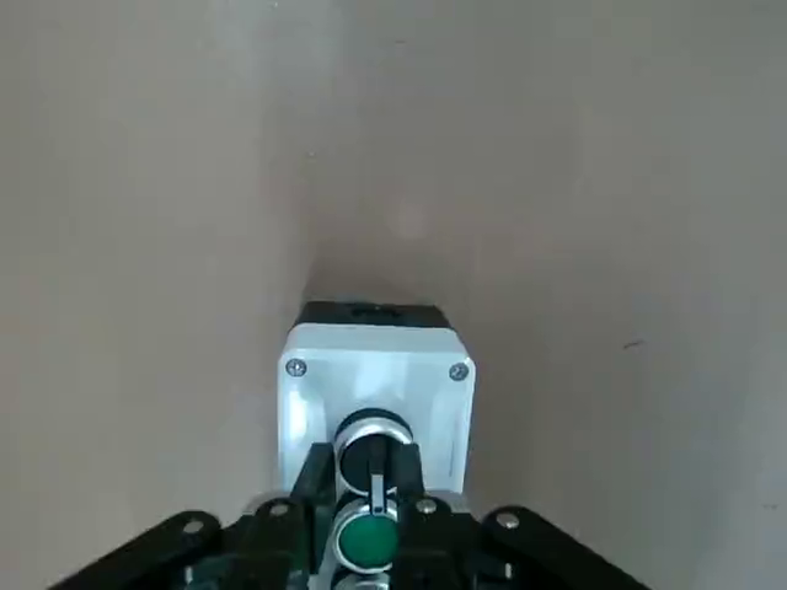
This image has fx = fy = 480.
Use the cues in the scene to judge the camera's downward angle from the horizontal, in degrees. 75
